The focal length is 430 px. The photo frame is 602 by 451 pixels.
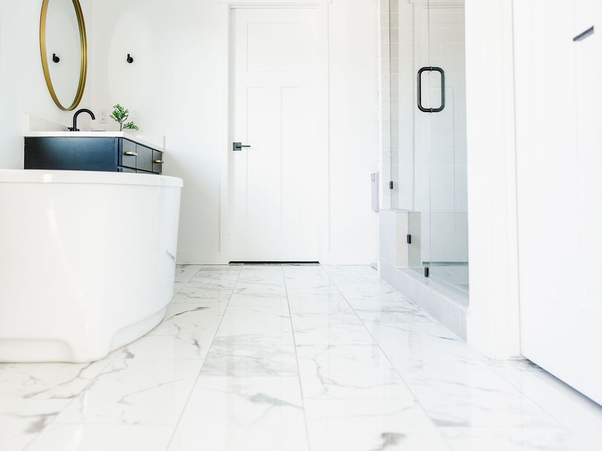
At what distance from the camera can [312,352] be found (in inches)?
54.9

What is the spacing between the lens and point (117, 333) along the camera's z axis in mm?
1386

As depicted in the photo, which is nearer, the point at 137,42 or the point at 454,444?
the point at 454,444

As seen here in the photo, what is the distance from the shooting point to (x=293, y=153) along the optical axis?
11.4 ft

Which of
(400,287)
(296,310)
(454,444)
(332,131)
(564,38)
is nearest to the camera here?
(454,444)

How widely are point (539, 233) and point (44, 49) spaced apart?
2.85m

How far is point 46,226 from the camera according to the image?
48.7 inches

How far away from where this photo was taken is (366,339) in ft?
5.03

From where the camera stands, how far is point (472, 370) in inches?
48.5

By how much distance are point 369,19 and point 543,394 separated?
3111 millimetres

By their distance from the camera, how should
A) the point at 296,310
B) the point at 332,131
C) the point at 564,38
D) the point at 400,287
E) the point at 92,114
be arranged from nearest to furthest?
the point at 564,38, the point at 296,310, the point at 400,287, the point at 92,114, the point at 332,131

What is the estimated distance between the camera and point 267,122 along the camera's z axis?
346 cm

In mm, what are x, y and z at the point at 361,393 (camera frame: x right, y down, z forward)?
(149, 418, 1073)

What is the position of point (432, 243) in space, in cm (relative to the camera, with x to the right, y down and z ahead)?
(63, 9, 208)

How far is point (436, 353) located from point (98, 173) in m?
1.17

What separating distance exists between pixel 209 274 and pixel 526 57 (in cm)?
229

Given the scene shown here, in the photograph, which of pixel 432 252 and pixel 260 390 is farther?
pixel 432 252

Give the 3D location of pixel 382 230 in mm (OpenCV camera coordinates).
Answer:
(517, 34, 2749)

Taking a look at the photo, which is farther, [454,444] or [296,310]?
[296,310]

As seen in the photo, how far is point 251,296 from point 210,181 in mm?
1429

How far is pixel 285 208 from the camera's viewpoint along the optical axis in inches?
137

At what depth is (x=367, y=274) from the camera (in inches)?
119

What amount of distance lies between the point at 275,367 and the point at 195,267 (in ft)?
7.15
